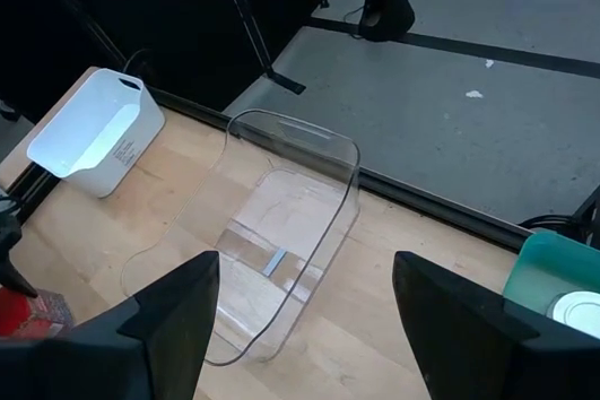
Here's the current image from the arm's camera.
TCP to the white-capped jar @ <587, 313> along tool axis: 106 mm
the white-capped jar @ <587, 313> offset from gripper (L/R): 202 mm to the right
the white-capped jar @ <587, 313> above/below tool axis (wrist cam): 100 mm down
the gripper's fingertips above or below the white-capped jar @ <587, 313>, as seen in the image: above
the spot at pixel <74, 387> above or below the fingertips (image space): below
